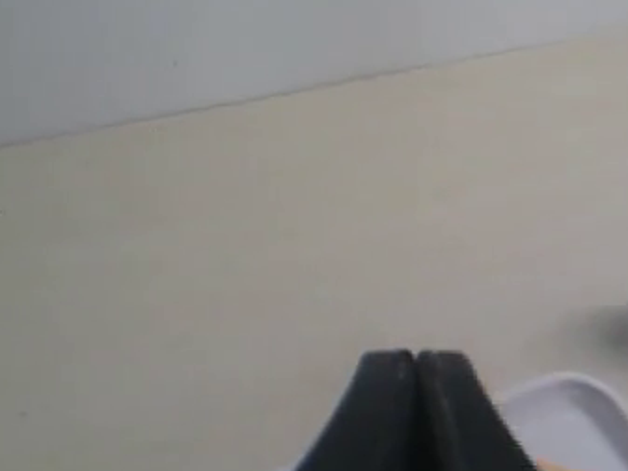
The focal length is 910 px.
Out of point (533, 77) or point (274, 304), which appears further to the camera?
point (533, 77)

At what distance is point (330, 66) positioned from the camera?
28.94 inches

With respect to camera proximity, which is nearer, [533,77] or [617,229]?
[617,229]

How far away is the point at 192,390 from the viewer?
0.529 m

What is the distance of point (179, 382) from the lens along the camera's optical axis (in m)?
0.532

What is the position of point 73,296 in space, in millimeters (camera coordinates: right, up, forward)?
(-143, -36, 578)

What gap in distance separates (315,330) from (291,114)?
22.3cm

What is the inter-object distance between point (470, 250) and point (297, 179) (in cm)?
13.7

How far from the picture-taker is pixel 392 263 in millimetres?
605

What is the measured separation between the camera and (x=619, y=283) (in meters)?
0.597

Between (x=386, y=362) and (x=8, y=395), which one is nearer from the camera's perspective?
(x=386, y=362)

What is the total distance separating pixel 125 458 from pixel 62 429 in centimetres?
4.0

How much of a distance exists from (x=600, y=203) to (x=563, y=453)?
0.223 metres

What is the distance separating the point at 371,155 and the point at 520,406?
0.801 feet

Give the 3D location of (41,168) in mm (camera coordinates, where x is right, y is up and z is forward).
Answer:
(-188, 48, 664)

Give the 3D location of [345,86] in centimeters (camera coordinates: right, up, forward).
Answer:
(2.6, 12.4, 75.5)

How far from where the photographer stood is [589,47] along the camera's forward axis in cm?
81.9

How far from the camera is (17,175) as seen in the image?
2.160 ft

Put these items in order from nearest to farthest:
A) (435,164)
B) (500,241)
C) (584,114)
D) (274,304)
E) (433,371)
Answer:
(433,371)
(274,304)
(500,241)
(435,164)
(584,114)

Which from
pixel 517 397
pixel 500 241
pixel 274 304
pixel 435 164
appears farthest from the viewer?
pixel 435 164

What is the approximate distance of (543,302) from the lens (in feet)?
1.912

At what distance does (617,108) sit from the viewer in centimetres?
74.7

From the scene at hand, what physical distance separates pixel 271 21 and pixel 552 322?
1.000ft
